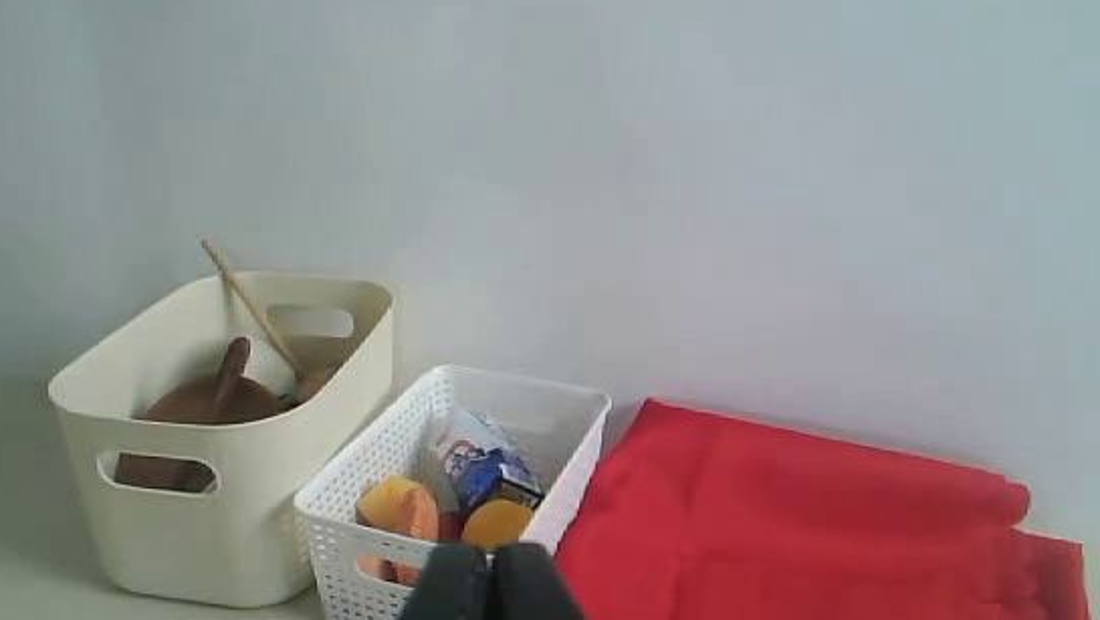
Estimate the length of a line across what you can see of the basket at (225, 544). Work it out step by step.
Physical size ≈ 16.8 cm
Edges: (62, 421), (337, 447)
Apparent size = sqrt((337 - 62)^2 + (447 - 421)^2) = 276 px
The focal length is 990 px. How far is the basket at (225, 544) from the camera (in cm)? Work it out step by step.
Distance = focal length * physical size / apparent size = 990 * 16.8 / 276 = 60.3 cm
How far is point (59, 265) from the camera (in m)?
0.90
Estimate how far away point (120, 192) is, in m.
0.84
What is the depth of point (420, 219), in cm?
75.6
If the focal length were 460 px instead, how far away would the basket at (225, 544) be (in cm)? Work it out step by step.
Distance = focal length * physical size / apparent size = 460 * 16.8 / 276 = 28.0 cm
